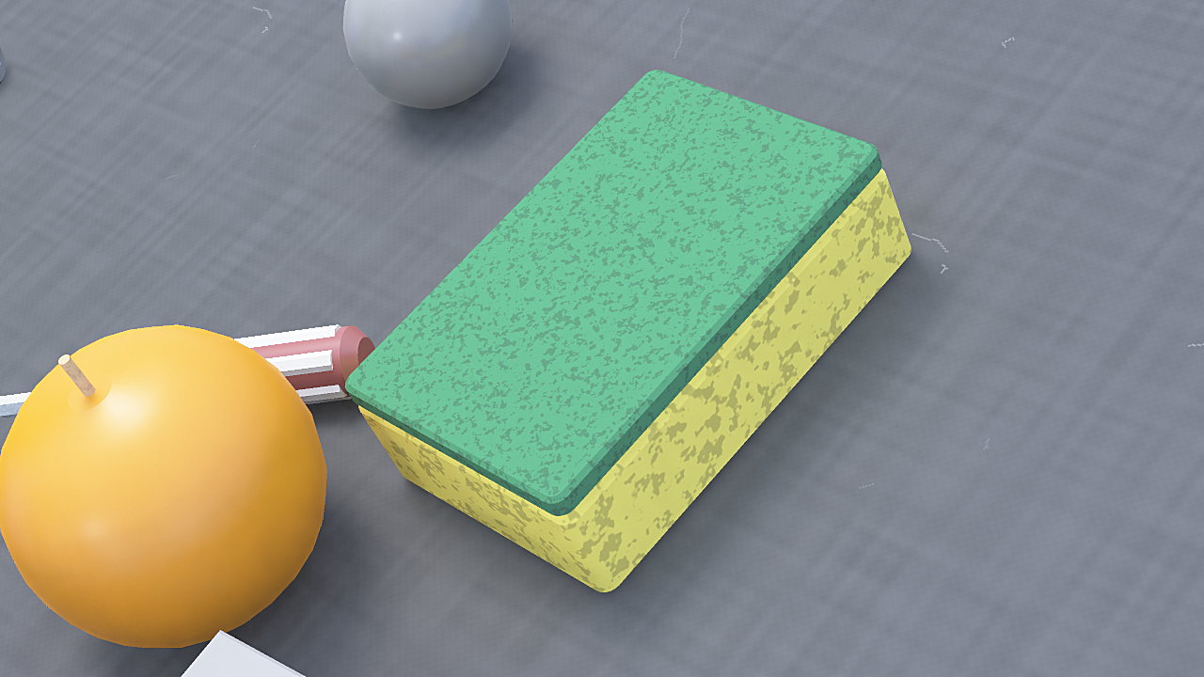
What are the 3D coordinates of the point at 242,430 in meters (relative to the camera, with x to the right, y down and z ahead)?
(-0.072, 0.018, 0.427)

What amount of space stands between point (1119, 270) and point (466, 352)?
0.136 metres

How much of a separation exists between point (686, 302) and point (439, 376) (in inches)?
2.11

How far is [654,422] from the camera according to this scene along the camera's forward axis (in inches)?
16.60

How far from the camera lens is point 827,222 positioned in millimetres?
437

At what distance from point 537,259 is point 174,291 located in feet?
0.428

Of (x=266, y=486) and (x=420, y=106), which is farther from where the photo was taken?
(x=420, y=106)

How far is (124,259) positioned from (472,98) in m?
0.100

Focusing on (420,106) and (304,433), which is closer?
(304,433)

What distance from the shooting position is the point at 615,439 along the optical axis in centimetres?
41.4

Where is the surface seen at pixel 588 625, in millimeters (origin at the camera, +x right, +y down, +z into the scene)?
(-3, 57, 428)

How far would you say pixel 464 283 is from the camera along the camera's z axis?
0.458 metres

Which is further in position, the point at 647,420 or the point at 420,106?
the point at 420,106

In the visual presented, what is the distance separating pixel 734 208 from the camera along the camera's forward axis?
0.444m

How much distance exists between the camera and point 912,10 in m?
0.518

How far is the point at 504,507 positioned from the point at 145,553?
2.80 inches

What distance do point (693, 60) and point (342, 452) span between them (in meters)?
0.135

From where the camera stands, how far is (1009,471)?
41.7 centimetres

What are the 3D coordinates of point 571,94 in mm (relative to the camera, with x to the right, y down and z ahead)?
(-8, -62, 542)

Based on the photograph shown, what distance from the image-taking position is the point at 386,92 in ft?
1.774

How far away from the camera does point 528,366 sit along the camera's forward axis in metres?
0.434
